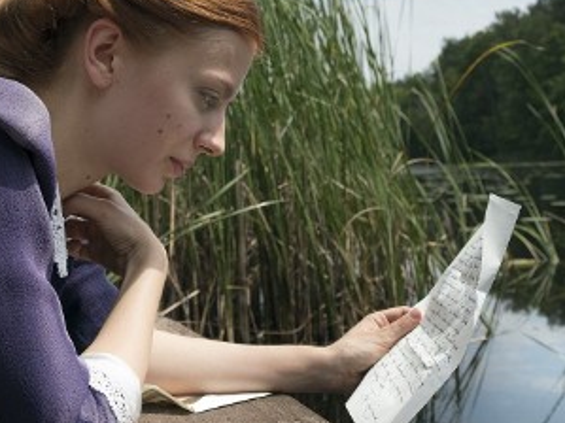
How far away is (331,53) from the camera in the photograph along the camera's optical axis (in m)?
2.64

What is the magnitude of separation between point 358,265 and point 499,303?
4.59 ft

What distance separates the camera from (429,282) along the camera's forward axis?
2.99 meters

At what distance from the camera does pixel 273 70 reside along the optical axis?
251 cm

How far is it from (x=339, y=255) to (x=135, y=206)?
58 centimetres

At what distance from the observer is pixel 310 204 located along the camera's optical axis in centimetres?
259

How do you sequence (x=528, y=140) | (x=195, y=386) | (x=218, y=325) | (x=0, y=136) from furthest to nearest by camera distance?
(x=528, y=140) > (x=218, y=325) > (x=195, y=386) > (x=0, y=136)

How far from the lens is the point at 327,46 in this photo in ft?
8.66

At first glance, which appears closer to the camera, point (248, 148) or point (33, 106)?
point (33, 106)

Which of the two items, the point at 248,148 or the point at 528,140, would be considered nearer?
the point at 248,148

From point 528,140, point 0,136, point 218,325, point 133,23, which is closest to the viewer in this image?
point 0,136

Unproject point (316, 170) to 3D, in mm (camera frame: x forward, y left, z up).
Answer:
(2554, -87, 104)

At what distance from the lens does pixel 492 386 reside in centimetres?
263

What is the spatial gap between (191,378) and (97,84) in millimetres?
500

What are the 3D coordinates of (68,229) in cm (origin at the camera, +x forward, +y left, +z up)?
(131, 28, -2)

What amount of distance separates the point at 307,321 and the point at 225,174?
17.9 inches

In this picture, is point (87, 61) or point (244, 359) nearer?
point (87, 61)

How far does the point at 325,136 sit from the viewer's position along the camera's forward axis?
2.60 meters

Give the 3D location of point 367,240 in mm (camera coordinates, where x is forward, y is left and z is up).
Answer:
(2754, -234, -80)

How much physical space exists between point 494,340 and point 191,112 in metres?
2.35

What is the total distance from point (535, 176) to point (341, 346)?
1765 cm

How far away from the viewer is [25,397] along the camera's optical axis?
2.81ft

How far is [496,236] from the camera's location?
123 centimetres
